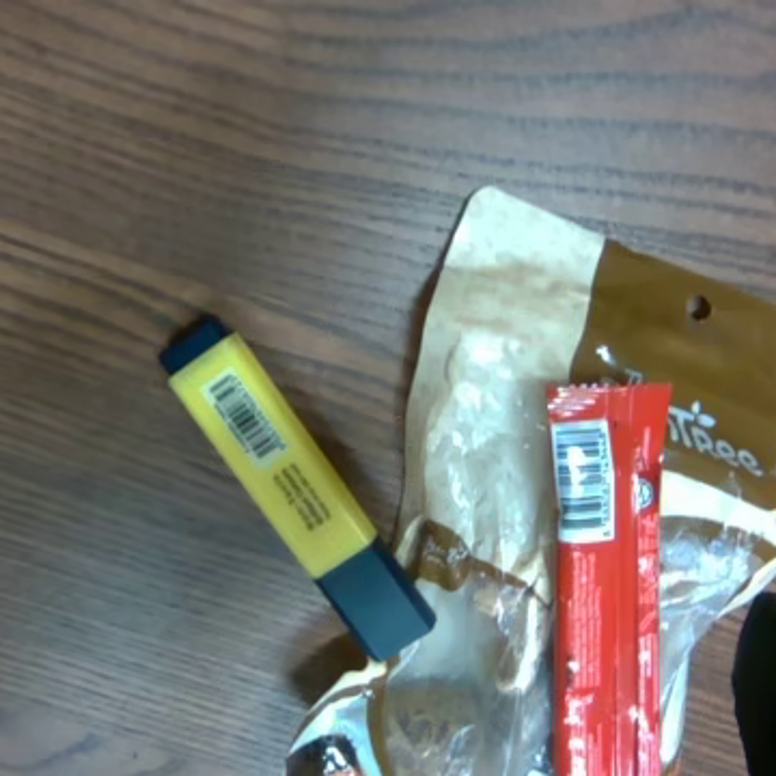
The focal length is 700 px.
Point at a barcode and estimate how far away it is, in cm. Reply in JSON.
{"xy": [578, 438], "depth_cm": 18.7}
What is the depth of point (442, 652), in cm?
22.0
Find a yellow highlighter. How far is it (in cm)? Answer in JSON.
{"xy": [225, 389], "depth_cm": 20.7}
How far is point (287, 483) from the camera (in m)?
0.21
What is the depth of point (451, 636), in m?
0.22
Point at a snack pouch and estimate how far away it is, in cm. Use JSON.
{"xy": [561, 309], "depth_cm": 20.5}
